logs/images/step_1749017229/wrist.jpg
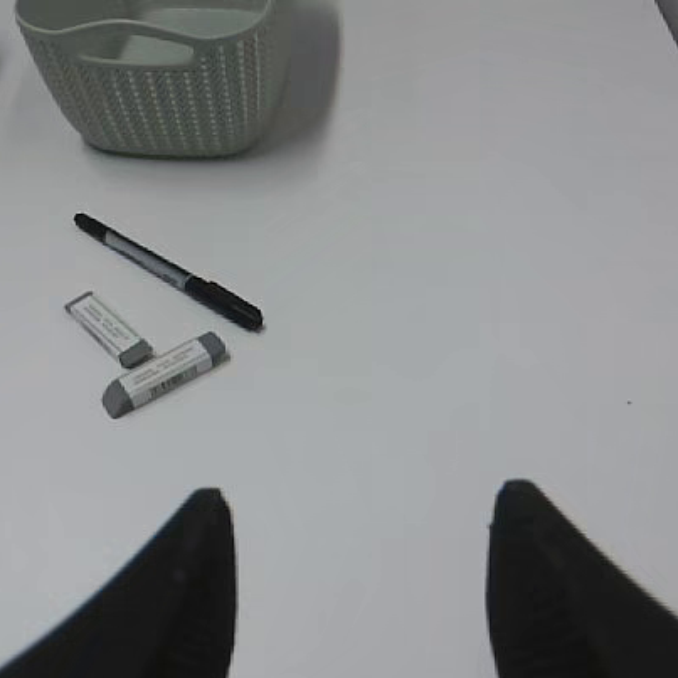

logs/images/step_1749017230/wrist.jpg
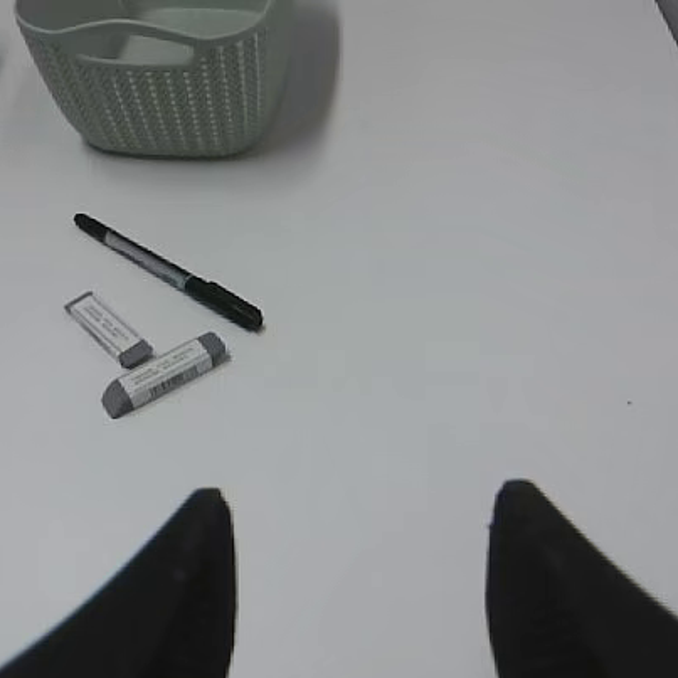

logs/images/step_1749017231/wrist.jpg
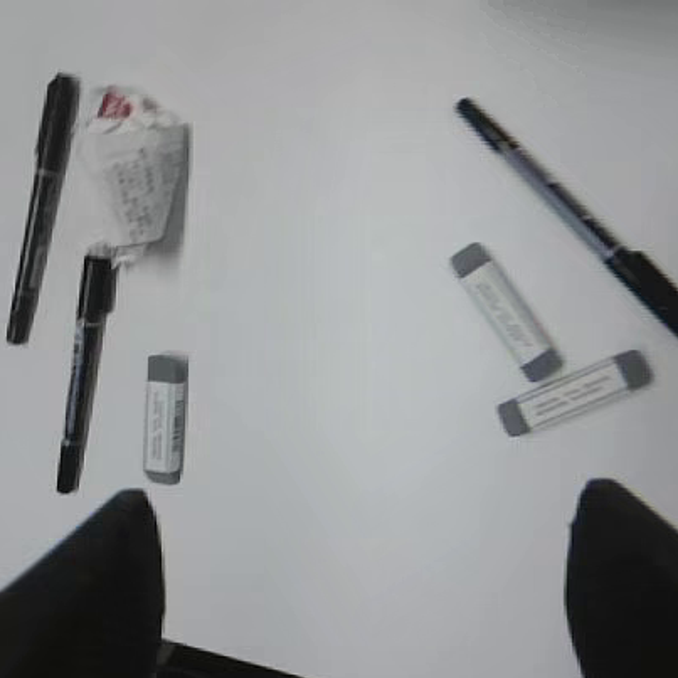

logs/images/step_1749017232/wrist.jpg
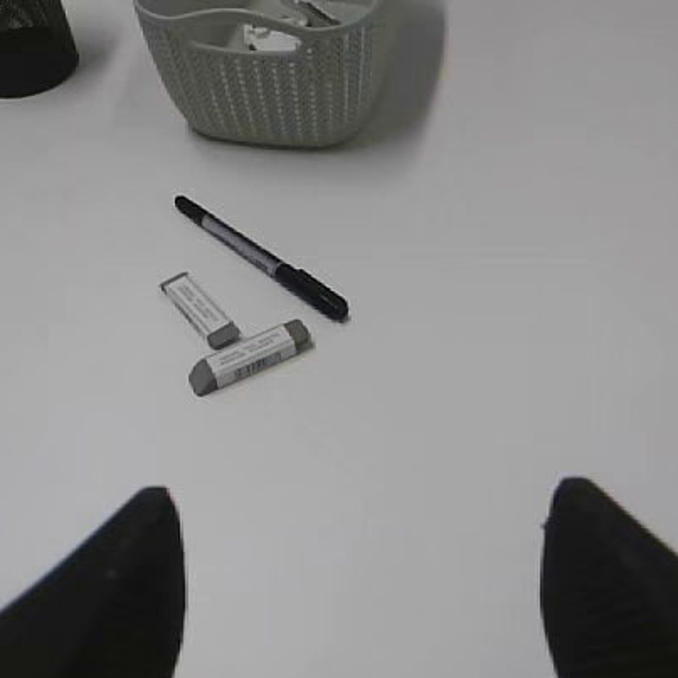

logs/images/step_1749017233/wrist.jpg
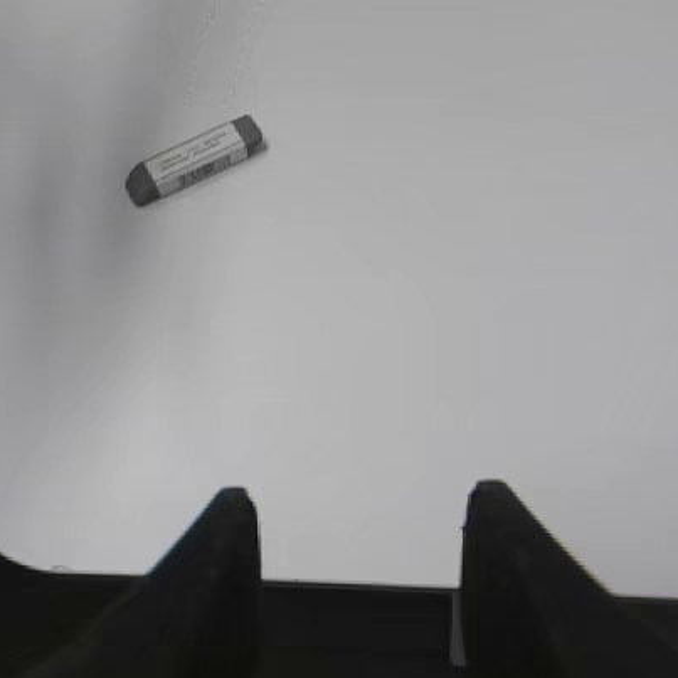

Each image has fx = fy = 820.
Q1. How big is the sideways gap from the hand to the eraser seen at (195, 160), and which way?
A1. Something like 0.07 meters left.

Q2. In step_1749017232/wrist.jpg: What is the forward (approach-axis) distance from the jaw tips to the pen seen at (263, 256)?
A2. Close to 0.35 meters.

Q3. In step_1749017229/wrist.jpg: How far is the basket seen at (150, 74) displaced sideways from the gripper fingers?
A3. Maybe 0.11 meters left.

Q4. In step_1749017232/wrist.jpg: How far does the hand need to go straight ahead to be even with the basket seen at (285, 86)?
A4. Approximately 0.41 meters.

